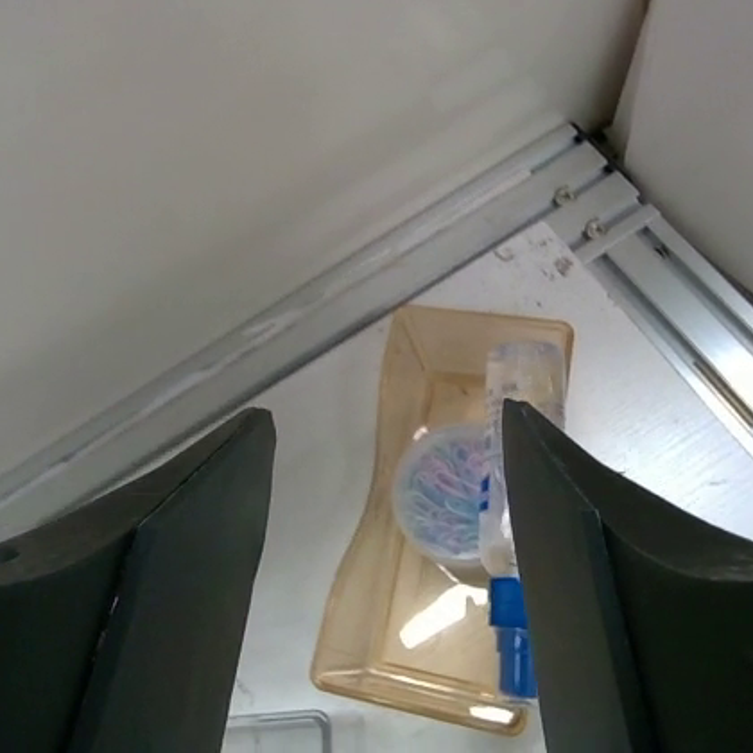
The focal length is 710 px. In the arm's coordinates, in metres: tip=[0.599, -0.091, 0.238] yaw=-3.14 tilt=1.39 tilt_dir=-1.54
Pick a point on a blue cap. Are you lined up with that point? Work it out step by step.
Blue cap: at (506, 599)
Where the gripper would land if it went straight down: (474, 563)
Error right in the picture ≈ 0.014 m
Error up in the picture ≈ -0.018 m
Picture right, in the arm's axes = (cos(yaw), sin(yaw)) = (cos(-3.14), sin(-3.14)) = (-1.000, -0.002)
Picture up, in the arm's axes = (-sin(yaw), cos(yaw)) = (0.002, -1.000)
Move = error right × picture right + error up × picture up = 0.014 × (-1.000, -0.002) + (-0.018) × (0.002, -1.000) = (-0.014, 0.018) m
Target = tip + move = (0.599, -0.091) + (-0.014, 0.018) = (0.585, -0.073) m
Length of the move = √((-0.014)² + 0.018²) = 0.023 m
Lined up (within 0.02 m)? 0.023 ≥ 0.02, so no
